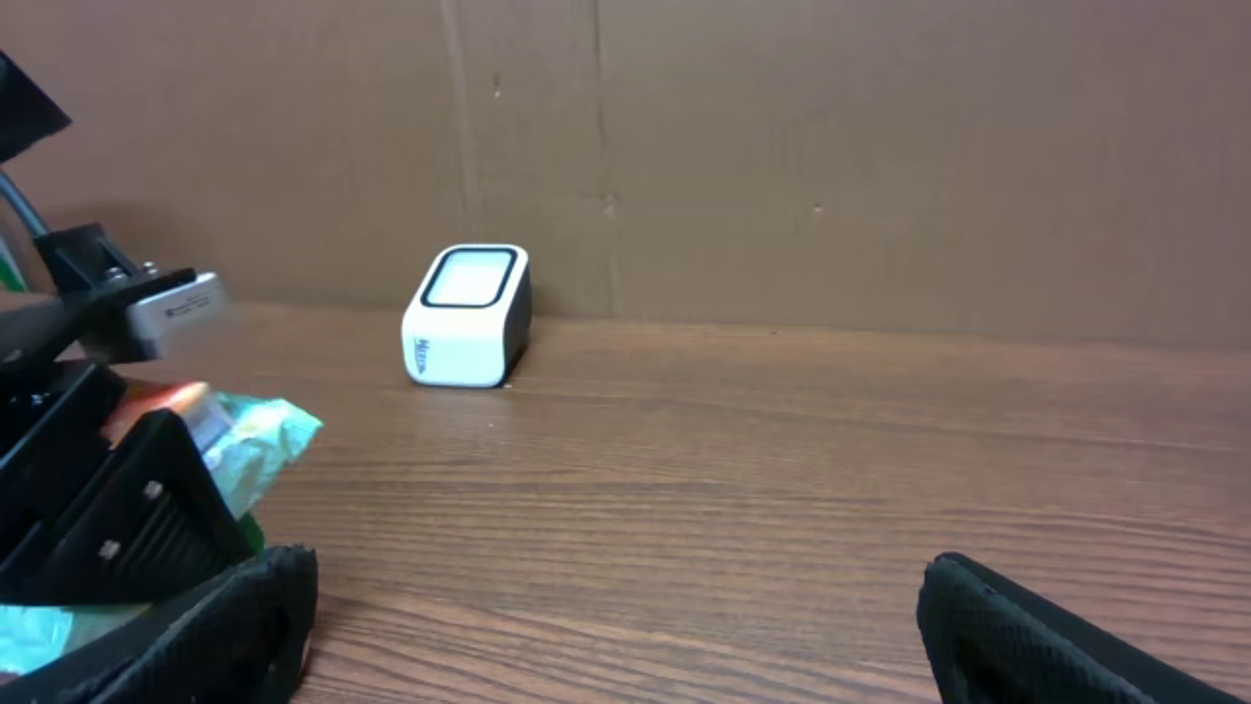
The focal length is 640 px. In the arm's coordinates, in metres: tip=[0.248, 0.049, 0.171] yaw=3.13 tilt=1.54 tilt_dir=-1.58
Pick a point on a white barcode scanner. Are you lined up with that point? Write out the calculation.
White barcode scanner: pixel (466, 319)
Where the gripper would land, going straight down: below the picture
Gap right in the picture: about -0.132 m
Gap up in the picture: about 0.398 m
Picture right, in the arm's axes = (cos(yaw), sin(yaw)) = (cos(3.13), sin(3.13)) = (-1.000, 0.012)
Picture up, in the arm's axes = (-sin(yaw), cos(yaw)) = (-0.012, -1.000)
Move = gap right * picture right + gap up * picture up = -0.132 * (-1.000, 0.012) + 0.398 * (-0.012, -1.000) = (0.127, -0.400) m
New position = tip + move = (0.248, 0.049) + (0.127, -0.400) = (0.375, -0.351) m
Length of the move = sqrt(0.127^2 + (-0.400)^2) = 0.420 m
Lined up (within 0.02 m)? 0.420 >= 0.02, so no
